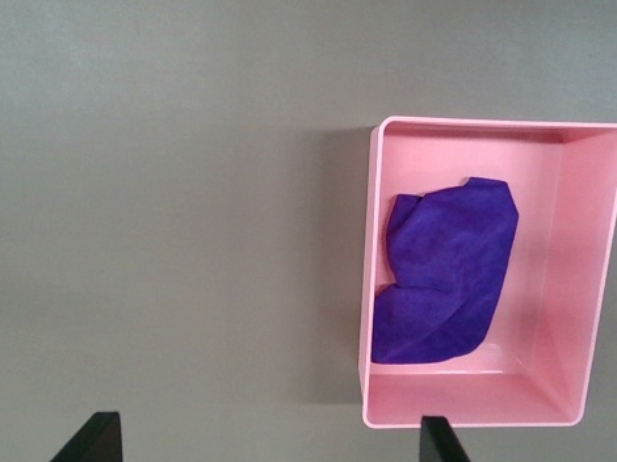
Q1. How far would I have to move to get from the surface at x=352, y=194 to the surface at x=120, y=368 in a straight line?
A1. 348 mm

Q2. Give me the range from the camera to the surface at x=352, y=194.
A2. 580 mm

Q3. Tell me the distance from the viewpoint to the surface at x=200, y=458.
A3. 641 mm

